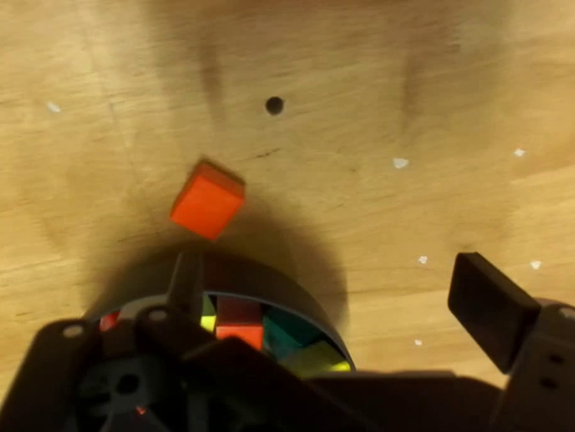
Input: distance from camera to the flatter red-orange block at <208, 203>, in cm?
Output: 24.4 cm.
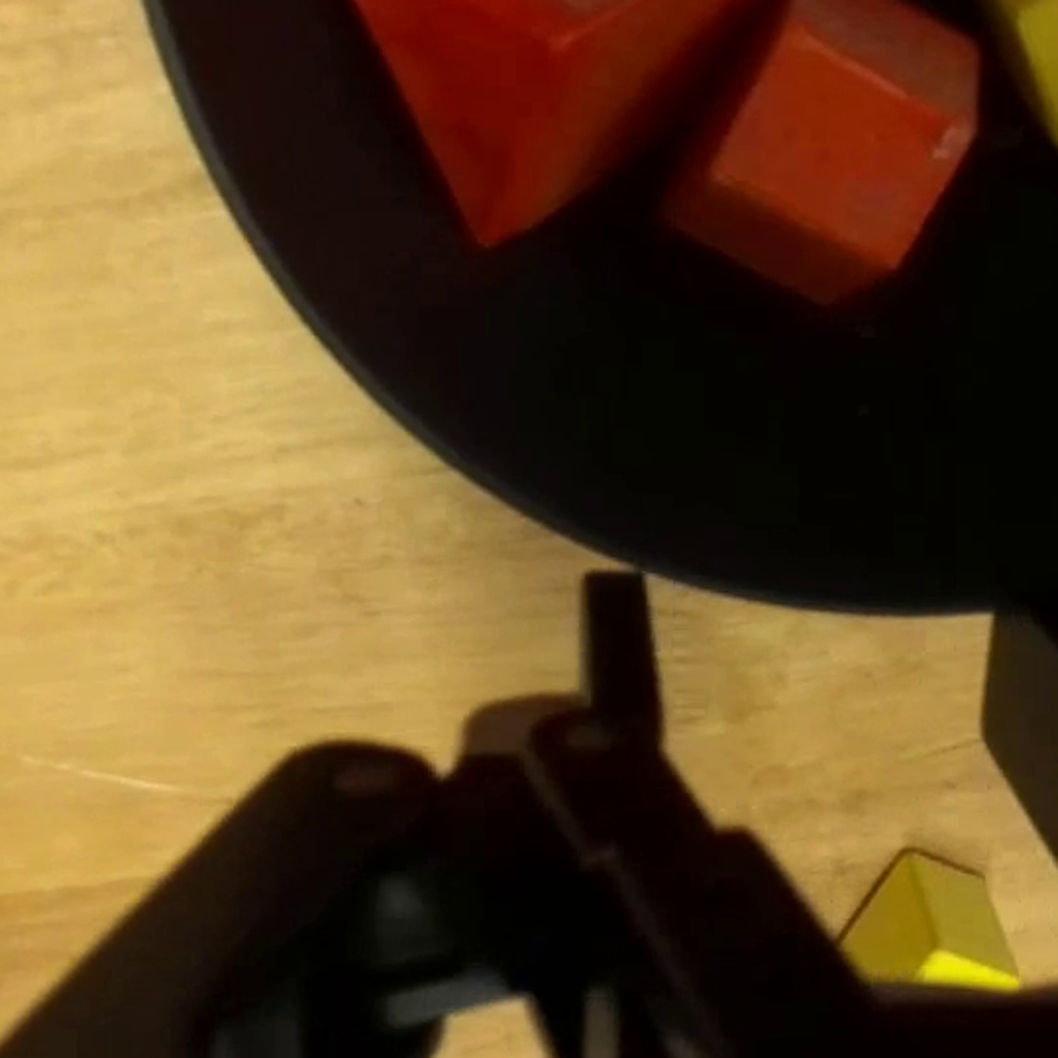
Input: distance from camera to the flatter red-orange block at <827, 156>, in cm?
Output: 17.9 cm.
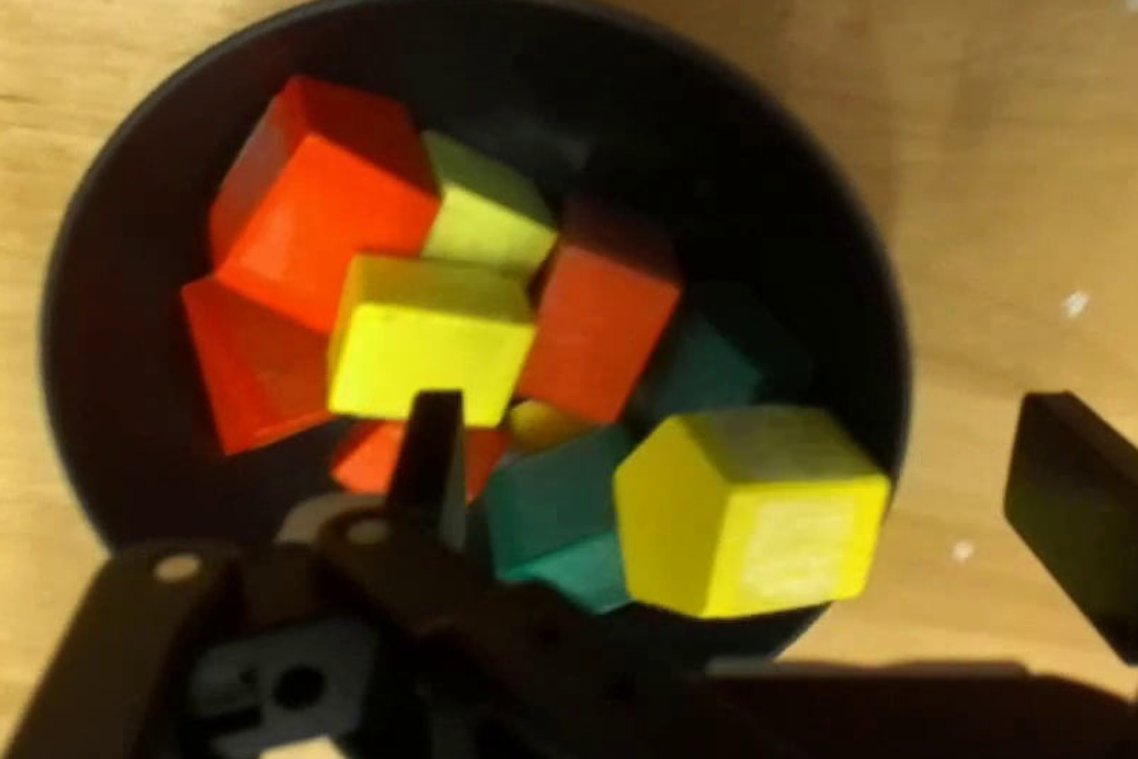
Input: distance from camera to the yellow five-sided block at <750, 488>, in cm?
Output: 18.7 cm.
